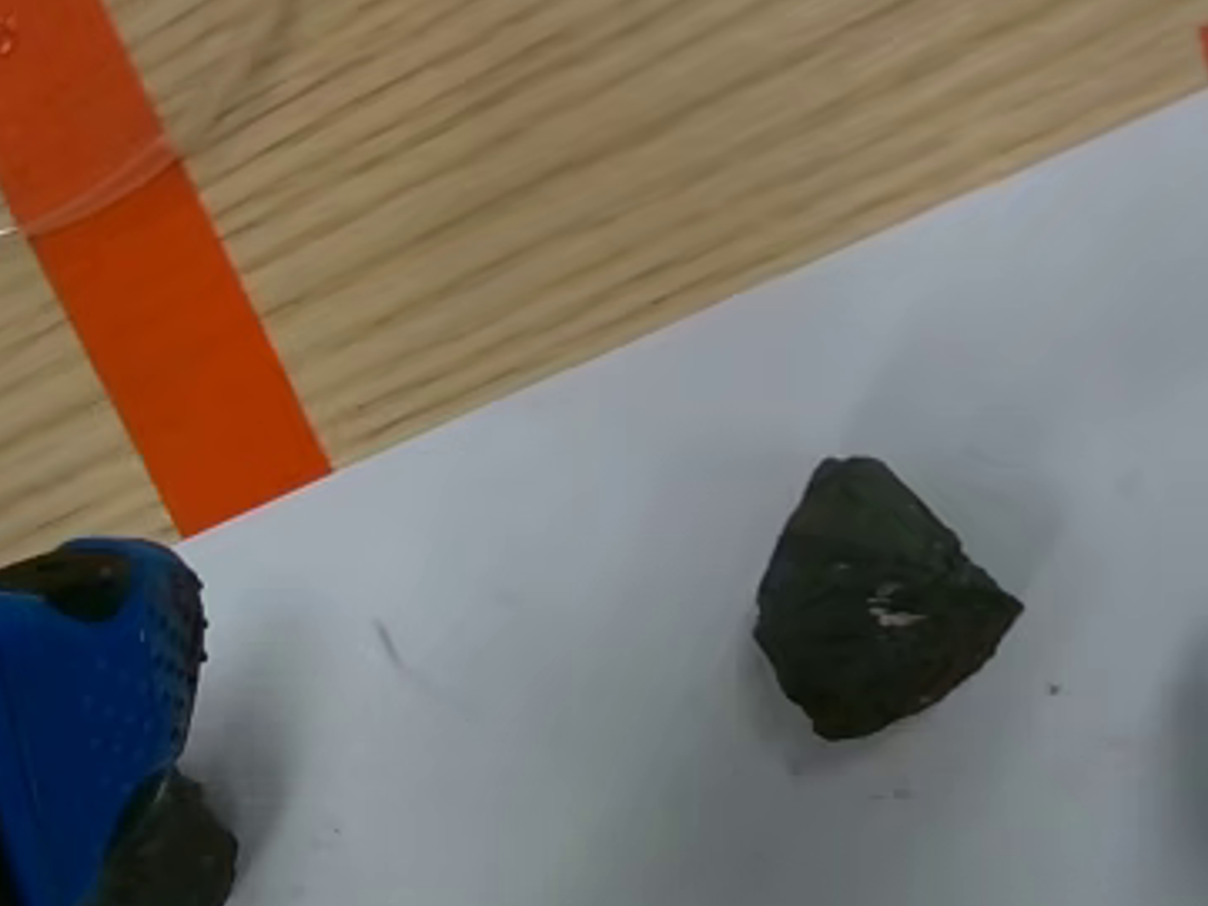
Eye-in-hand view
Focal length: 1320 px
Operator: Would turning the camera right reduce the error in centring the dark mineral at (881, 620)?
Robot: yes
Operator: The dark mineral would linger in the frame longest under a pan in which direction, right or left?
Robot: right
